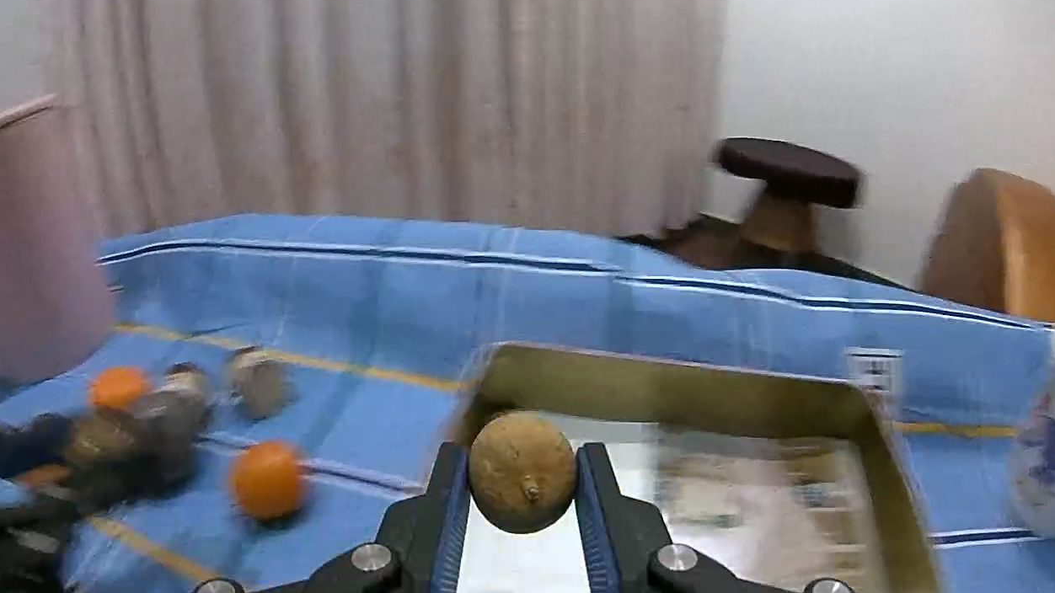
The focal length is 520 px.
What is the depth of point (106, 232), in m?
0.737
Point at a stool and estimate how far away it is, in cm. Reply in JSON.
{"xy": [799, 176], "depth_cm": 158.0}
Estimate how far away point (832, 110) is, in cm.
184.6
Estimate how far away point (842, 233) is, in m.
2.045
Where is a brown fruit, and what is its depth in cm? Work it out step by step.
Pixel: (522, 465)
Endpoints: (484, 426), (557, 518)
Span in the image = sqrt((557 - 484)^2 + (518 - 426)^2) = 117 px
Actual span: about 2.7 cm
Distance = focal length * actual span / span in the image = 520 * 2.7 / 117 = 12.0 cm
